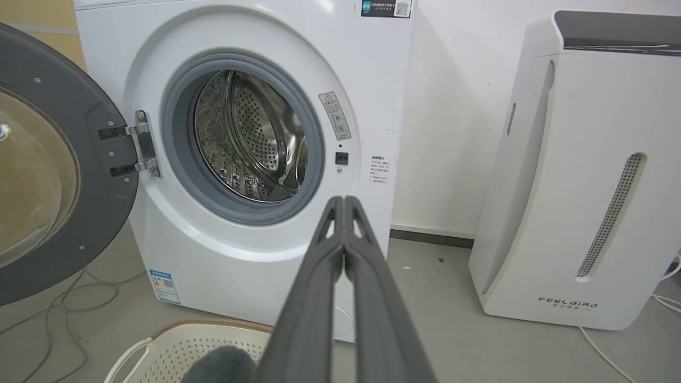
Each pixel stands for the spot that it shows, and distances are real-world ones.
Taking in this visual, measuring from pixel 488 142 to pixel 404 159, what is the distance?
27.4 centimetres

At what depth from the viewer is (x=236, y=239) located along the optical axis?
1.915 feet

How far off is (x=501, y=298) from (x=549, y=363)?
0.170m

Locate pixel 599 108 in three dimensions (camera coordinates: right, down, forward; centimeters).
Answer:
(47.7, -15.0, 46.7)

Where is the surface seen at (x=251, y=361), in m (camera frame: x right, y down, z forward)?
(-0.170, 0.326, 0.487)

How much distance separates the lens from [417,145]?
910 mm

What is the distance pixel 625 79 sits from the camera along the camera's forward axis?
440 millimetres

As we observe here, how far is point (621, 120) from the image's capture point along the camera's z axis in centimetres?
46.4

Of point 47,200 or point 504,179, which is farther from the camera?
point 504,179

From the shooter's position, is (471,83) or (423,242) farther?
(423,242)

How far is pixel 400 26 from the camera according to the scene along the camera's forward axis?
35.4cm

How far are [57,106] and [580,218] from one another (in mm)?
1002

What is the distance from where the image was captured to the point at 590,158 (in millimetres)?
500

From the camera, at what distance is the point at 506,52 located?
0.756 m

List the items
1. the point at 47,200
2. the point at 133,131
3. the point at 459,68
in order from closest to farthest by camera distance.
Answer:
the point at 47,200 < the point at 133,131 < the point at 459,68

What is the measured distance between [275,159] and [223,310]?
48.4cm

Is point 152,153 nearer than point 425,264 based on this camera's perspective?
Yes

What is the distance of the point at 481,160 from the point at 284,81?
2.401 ft

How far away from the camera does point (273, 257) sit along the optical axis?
1.862ft

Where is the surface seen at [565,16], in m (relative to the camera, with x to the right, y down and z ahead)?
(0.416, -0.322, 0.466)

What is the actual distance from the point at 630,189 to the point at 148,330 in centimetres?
115.2

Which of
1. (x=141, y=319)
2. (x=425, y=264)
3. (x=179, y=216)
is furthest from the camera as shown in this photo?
(x=425, y=264)

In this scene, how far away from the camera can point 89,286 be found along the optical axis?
793mm
